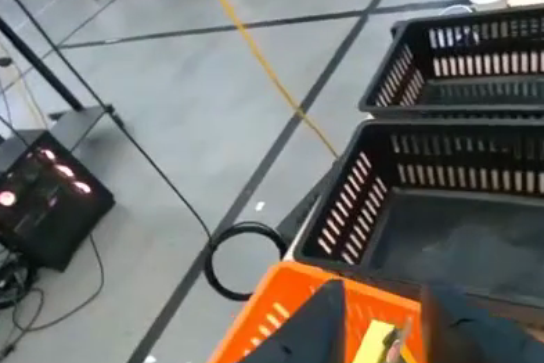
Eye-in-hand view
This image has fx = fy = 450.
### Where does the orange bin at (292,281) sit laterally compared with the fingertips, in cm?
left: 3.4 centimetres

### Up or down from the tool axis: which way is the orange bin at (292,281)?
down

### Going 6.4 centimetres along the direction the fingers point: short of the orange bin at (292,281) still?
yes

